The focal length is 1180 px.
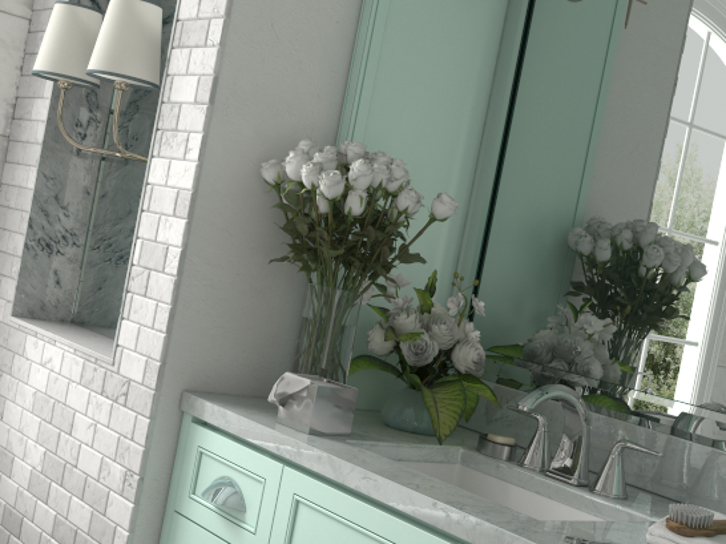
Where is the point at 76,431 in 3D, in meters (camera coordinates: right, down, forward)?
(-0.73, 0.41, 3.04)

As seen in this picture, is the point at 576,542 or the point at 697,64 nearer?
the point at 576,542

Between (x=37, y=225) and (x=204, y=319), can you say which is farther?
(x=37, y=225)

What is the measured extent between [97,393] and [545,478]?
45.9 inches

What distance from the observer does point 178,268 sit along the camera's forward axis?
2739mm

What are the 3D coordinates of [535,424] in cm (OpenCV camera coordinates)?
(42, 37, 284)

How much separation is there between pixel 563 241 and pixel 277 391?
82cm

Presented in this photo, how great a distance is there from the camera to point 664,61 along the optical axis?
270 cm

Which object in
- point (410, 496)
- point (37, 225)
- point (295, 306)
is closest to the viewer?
point (410, 496)

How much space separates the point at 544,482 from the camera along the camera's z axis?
2489 millimetres

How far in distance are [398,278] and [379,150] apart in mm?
336

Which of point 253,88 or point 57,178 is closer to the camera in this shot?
point 253,88

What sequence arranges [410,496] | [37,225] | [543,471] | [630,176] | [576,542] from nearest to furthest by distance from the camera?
[576,542] < [410,496] < [543,471] < [630,176] < [37,225]

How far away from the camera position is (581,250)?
2821 millimetres

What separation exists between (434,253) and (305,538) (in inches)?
39.6

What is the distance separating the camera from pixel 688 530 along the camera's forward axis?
196 centimetres

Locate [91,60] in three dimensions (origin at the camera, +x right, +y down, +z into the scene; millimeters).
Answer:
(-671, -523, 2988)

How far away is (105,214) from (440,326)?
1.25m

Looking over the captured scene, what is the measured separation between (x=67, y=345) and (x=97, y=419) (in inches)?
11.3

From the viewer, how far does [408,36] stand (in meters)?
2.97

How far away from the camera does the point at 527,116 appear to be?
9.98 feet

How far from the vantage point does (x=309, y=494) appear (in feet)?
7.68

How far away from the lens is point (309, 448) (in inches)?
92.5
